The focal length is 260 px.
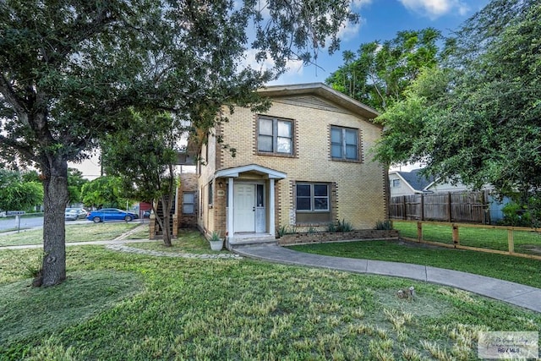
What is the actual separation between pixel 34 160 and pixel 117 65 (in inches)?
94.7

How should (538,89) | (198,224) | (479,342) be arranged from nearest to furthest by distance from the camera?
1. (479,342)
2. (538,89)
3. (198,224)

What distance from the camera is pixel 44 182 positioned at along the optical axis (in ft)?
15.9

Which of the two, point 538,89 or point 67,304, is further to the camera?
point 538,89

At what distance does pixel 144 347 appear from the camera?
9.61 feet

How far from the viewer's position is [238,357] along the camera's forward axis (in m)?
2.76

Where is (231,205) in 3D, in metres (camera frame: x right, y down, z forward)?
(-1.34, 0.84, 8.78)

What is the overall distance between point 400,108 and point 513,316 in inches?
269

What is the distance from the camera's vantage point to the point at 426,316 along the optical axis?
3680mm

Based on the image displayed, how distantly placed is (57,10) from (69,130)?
1928 mm

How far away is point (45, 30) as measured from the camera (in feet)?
13.2

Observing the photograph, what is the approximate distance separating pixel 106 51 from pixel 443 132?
817cm

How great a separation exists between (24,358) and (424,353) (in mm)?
4322

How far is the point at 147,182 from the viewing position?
9398 mm

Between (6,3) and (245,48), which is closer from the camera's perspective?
(6,3)

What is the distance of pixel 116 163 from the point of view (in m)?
8.81

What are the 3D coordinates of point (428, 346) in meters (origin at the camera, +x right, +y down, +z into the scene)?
(1.78, 1.86, 2.89)

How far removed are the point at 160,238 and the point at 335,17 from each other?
10720 mm

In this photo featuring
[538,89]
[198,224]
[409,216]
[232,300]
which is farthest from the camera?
[409,216]

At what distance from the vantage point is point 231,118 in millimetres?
9602

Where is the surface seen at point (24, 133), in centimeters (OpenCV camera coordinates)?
(-456, -88, 477)

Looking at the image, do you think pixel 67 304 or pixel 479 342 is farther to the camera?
pixel 67 304

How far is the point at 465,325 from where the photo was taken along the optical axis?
339cm
